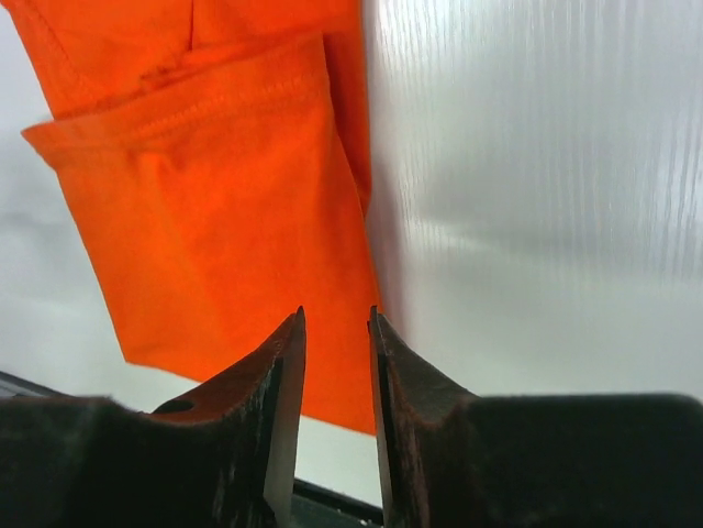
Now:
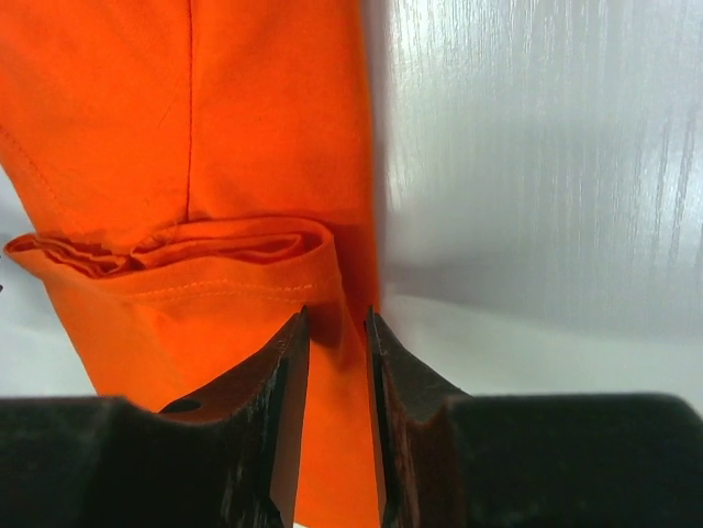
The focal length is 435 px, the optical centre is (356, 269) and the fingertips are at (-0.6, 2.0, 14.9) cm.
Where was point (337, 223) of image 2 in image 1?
[328, 31]
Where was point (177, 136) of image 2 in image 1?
out of view
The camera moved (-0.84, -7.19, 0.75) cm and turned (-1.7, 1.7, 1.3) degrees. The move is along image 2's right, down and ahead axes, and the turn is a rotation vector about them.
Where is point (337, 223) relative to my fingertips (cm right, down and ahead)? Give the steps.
Match in image 1: (328, 31)
Lens distortion: small
Without the rotation = (328, 31) rotated by (1.7, -1.7, -1.3) degrees = (309, 14)
Parallax in y = 14 - 223 = -209 px
Pixels from centre = 14 - 269 = -255 px
Depth = (focal length × move down - pixels from centre × move ahead) / parallax = (435 × (-7.19) - (-255) × 0.75) / (-209) = (-3127.65 - (-191.25)) / (-209) = -2936.4 / (-209) = 14.0 cm
Right of the camera = (x - centre x) × depth / focal length = (337 - 356) × 14.0 / 435 = -0.6 cm
Down from the camera = (y - centre y) × depth / focal length = (223 - 269) × 14.0 / 435 = -1.5 cm
From the fingertips = (right, down, depth) - fingertips = (-0.6, -1.5, 14.0) - (-0.6, 2.0, 14.9) = (0.0, -3.5, -0.9) cm
If I closed now, would that point be between the fingertips? no
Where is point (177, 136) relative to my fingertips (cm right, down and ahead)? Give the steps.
Match in image 1: out of view, so can't triangulate
Estimated depth ≈ 15.8 cm
Right of the camera = (x - centre x) × depth / focal length = (177 - 356) × 15.8 / 435 = -6.5 cm
Down from the camera = (y - centre y) × depth / focal length = (136 - 269) × 15.8 / 435 = -4.8 cm
From the fingertips = (right, down, depth) - fingertips = (-6.5, -4.8, 15.8) - (-0.6, 2.0, 14.9) = (-5.9, -6.8, 0.9) cm
If I closed now, would that point be between the fingertips? no
